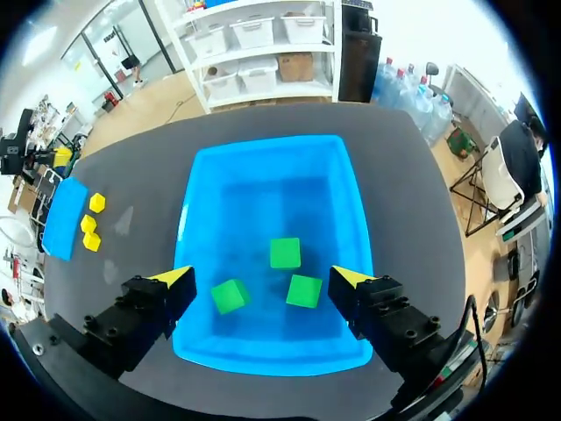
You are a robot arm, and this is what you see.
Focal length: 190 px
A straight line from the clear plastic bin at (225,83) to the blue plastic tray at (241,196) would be 136 cm long.
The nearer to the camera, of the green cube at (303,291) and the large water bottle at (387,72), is the green cube.
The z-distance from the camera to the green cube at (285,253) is 18 cm.
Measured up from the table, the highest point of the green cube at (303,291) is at 4 cm.
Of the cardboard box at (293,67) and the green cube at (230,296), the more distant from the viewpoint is the cardboard box.
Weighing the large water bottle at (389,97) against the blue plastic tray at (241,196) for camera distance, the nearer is the blue plastic tray.
